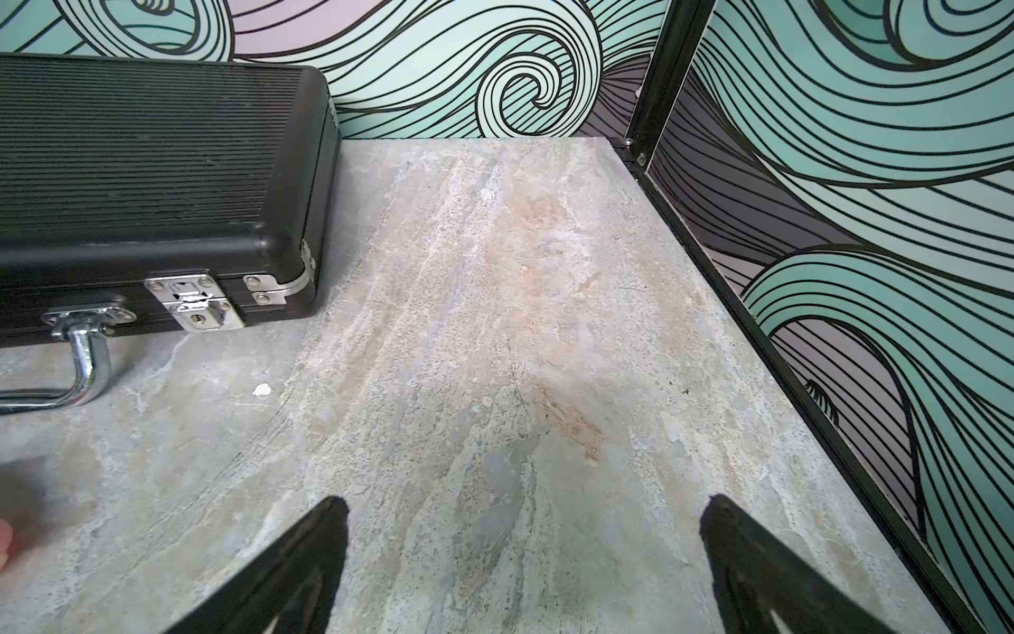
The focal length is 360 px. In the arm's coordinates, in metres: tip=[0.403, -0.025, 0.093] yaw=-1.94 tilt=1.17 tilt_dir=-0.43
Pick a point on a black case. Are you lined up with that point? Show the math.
Black case: pixel (167, 166)
Where the gripper would land, going straight down: (489, 567)
Gap right in the image ≈ -0.196 m
Gap up in the image ≈ 0.162 m
Image right, in the arm's axes = (cos(yaw), sin(yaw)) = (cos(-1.94), sin(-1.94)) = (-0.361, -0.933)
Image up, in the arm's axes = (-sin(yaw), cos(yaw)) = (0.933, -0.361)
Move = gap right × image right + gap up × image up = -0.196 × (-0.361, -0.933) + 0.162 × (0.933, -0.361) = (0.222, 0.124) m
Goal = tip + move = (0.403, -0.025) + (0.222, 0.124) = (0.625, 0.099) m
Distance to move = √(0.222² + 0.124²) = 0.254 m
Lined up (within 0.02 m)? 0.254 ≥ 0.02, so no
